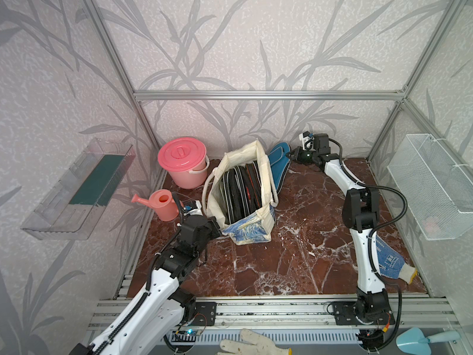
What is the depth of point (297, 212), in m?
1.02
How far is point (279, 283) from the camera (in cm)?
81.7
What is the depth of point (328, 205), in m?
1.04
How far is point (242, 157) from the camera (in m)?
0.94
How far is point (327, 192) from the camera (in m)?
1.09
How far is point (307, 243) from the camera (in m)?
0.92
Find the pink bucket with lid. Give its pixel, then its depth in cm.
(186, 160), 97.4 cm
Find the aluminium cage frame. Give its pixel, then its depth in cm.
(159, 164), 96.1 cm
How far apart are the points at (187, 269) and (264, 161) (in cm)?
46.9
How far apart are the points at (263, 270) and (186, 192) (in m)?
0.53
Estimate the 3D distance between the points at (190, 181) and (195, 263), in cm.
55.2
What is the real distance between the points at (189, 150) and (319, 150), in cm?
57.8
